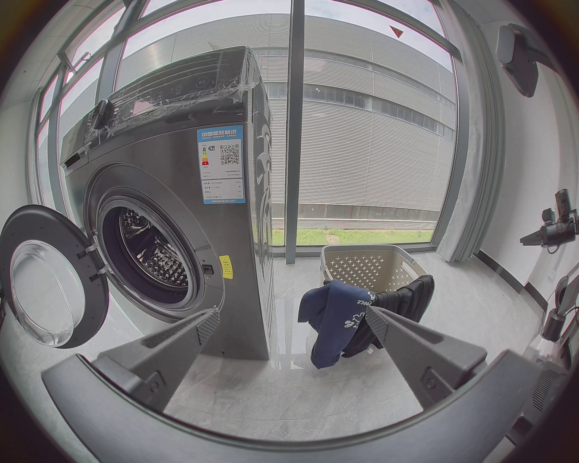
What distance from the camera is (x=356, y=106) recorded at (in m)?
0.747

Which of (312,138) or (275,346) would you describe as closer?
(275,346)

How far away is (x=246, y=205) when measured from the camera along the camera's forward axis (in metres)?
0.227

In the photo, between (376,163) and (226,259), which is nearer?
(226,259)

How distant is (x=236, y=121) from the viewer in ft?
0.574

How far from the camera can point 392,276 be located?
62.4cm

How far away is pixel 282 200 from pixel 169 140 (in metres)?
0.803

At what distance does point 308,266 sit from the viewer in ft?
3.436

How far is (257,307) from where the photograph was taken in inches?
12.89

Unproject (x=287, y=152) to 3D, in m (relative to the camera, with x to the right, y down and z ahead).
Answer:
(-0.009, -0.412, 0.766)

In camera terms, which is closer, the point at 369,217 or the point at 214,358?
the point at 214,358

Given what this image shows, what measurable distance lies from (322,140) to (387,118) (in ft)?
1.578

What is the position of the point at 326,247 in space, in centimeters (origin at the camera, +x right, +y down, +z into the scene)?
(14.5, 6.4, 59.8)

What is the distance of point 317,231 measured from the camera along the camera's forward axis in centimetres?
114.3

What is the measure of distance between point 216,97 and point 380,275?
838mm

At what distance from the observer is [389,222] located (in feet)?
3.781

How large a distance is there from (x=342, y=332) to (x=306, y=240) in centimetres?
81.5
